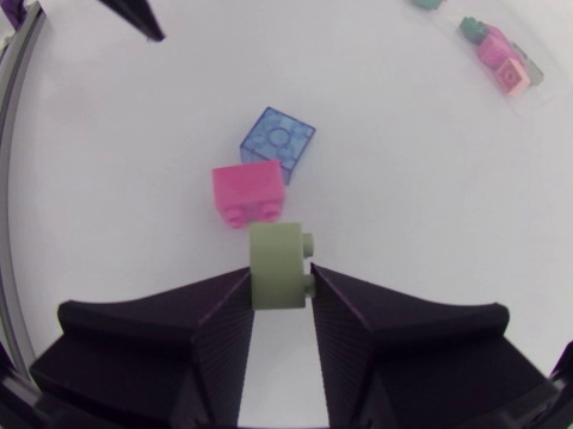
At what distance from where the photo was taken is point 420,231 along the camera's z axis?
0.15m

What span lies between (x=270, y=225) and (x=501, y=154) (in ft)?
0.72

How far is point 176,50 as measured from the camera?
17.8 centimetres

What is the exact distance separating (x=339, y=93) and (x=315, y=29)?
7.9cm

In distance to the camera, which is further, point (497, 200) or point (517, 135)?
point (517, 135)

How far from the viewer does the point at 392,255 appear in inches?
5.87

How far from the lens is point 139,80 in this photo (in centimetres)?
16.8

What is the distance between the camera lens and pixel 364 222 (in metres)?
0.15

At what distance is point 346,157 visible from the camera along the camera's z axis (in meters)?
0.16

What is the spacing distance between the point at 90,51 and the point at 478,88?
0.39 m

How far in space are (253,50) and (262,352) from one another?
0.679ft

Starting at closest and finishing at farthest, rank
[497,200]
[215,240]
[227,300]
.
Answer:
[227,300]
[215,240]
[497,200]

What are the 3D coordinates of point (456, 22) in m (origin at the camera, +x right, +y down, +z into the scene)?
(0.223, -0.248, 0.234)

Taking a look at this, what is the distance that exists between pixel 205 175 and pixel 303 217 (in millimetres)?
61

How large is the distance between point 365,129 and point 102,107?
195mm

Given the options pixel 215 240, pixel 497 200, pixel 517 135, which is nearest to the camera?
pixel 215 240

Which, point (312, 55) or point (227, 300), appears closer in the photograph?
point (227, 300)

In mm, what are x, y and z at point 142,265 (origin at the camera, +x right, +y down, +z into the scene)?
(-80, 29, 136)

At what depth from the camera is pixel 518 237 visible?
0.526ft

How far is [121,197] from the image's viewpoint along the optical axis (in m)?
0.14

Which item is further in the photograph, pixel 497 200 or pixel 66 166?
pixel 497 200

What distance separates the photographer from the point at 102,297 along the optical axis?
12.8 centimetres

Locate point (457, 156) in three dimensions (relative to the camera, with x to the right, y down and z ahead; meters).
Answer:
(0.129, -0.042, 0.173)
